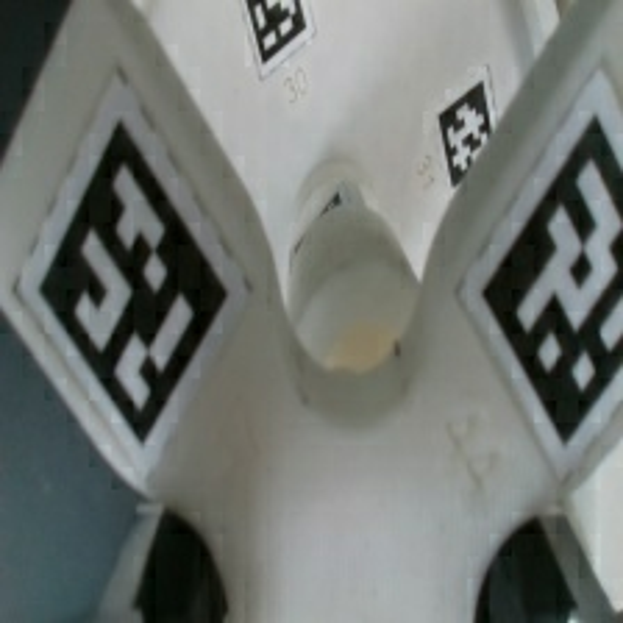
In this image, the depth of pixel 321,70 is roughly 188 mm.
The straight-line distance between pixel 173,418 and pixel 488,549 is 52 mm.
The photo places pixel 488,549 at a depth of 72 mm.
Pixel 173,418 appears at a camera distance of 66 mm.
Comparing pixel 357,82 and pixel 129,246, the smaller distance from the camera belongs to pixel 129,246.
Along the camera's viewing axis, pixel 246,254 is 62 mm out.
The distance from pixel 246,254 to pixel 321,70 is 137 mm.
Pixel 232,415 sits 67 mm from the camera.
